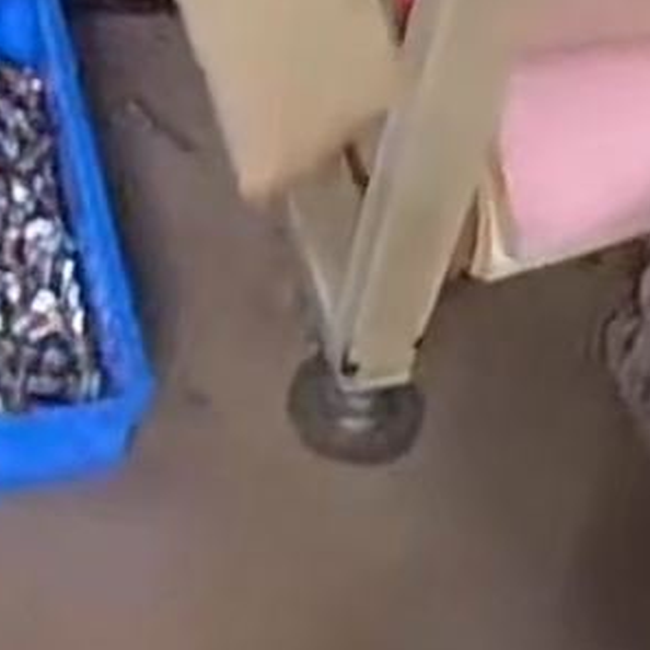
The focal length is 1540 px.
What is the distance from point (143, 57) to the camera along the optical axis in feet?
2.954

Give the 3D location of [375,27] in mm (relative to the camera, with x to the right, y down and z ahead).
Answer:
(24, -146, 771)

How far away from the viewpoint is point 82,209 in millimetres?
811

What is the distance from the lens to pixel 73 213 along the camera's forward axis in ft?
2.668

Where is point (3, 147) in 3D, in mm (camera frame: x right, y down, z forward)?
(-172, -95, 818)

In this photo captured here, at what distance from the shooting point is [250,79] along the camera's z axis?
809 mm

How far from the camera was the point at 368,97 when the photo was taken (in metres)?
0.776

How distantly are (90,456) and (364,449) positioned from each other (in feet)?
0.502

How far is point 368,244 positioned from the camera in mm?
766

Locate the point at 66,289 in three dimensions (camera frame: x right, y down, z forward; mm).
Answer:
(-135, -19, 801)

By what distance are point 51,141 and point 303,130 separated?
5.53 inches

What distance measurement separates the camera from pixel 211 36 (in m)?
0.819

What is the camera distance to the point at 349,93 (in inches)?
30.79

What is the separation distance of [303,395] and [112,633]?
0.535ft

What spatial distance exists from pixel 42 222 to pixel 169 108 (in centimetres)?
13.1

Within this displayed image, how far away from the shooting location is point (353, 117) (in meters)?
0.784
